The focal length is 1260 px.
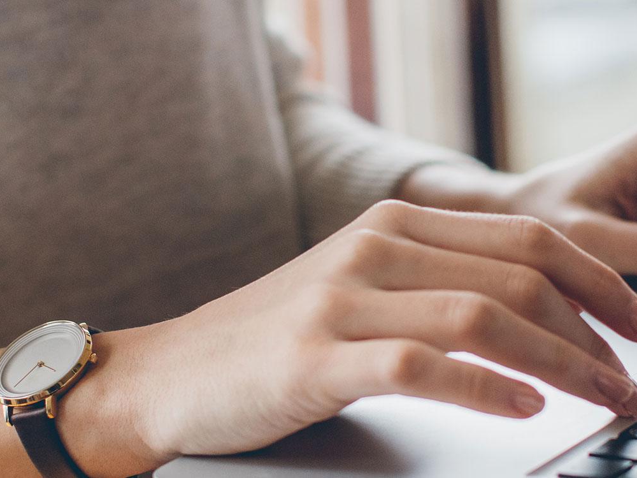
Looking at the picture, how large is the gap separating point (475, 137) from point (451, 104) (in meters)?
0.11

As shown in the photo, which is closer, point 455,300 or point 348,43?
point 455,300

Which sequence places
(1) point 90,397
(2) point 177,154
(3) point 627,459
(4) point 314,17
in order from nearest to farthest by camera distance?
1. (3) point 627,459
2. (1) point 90,397
3. (2) point 177,154
4. (4) point 314,17

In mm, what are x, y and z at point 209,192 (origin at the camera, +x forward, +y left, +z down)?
(838, 72, -31)

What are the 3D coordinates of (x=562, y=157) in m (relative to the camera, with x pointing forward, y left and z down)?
(2.64, -0.51, -0.17)

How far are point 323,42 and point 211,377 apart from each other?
1547mm

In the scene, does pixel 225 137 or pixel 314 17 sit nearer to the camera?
pixel 225 137

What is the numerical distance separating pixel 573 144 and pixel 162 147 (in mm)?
2011

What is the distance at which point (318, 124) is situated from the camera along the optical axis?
36.8 inches

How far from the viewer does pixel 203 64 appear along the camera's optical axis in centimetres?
83

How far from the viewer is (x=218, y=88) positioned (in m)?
0.84

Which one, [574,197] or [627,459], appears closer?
[627,459]

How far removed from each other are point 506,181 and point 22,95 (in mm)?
297

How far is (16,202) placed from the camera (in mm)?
749

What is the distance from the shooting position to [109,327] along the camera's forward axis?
0.76 m

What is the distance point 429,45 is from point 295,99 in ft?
3.80

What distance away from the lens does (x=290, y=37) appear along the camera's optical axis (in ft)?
3.28

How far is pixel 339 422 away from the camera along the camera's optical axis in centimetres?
45

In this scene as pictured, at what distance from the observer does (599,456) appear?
0.40 metres

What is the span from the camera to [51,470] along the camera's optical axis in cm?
47

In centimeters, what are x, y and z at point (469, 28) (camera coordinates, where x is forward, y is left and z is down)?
(217, -26, -36)

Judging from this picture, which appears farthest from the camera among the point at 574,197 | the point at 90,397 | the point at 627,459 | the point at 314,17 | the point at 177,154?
the point at 314,17

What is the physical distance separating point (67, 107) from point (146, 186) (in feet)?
0.25
